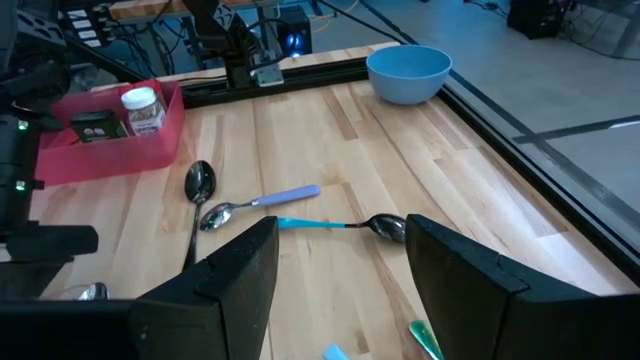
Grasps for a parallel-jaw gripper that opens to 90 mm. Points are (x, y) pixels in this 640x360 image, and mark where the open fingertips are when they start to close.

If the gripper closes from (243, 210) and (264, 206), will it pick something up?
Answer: No

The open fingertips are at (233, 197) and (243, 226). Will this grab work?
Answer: Yes

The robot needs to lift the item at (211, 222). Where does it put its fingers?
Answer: [[254, 196], [270, 218]]

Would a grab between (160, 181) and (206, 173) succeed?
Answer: No

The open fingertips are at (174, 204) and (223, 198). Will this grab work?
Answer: No

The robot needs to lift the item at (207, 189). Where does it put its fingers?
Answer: [[179, 189], [222, 183]]

